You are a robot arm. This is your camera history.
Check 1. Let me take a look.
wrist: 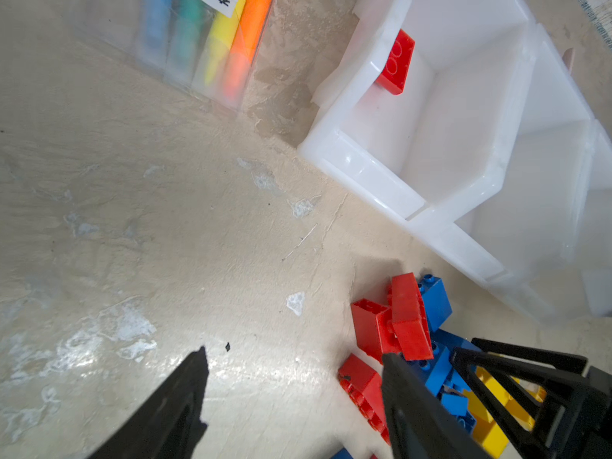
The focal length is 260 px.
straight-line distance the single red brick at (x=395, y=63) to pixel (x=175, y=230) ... 21.3 cm.
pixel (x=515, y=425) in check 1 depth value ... 19.8 cm.
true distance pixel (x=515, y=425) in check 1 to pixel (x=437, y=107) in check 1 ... 24.6 cm.
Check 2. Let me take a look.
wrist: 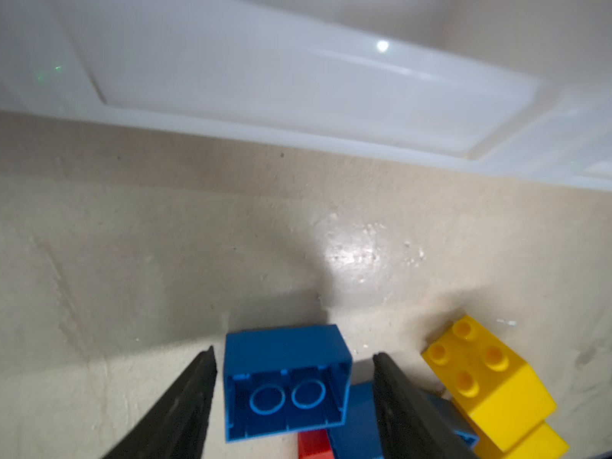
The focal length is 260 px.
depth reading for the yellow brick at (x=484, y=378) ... 11.6 cm.
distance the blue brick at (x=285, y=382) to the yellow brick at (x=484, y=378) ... 8.6 cm.
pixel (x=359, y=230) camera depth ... 11.0 cm.
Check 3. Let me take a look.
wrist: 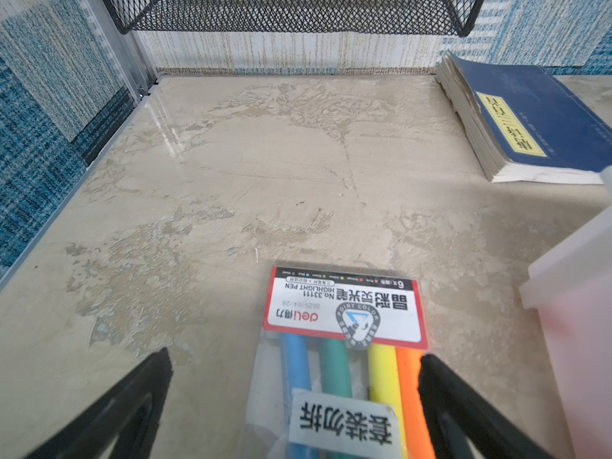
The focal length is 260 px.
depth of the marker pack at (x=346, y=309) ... 15.4 cm.
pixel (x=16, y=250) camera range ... 24.9 cm.
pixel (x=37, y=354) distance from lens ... 15.6 cm.
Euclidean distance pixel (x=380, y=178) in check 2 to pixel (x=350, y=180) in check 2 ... 1.2 cm.
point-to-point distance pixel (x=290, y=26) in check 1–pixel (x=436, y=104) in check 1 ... 15.1 cm.
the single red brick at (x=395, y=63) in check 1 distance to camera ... 21.5 cm.
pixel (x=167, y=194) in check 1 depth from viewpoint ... 16.0 cm.
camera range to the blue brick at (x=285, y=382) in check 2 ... 10.1 cm.
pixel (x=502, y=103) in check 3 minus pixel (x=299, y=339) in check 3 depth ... 12.8 cm.
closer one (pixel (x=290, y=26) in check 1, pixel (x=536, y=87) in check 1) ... Pixel (x=290, y=26) in check 1.
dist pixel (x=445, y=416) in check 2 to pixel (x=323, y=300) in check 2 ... 8.7 cm.
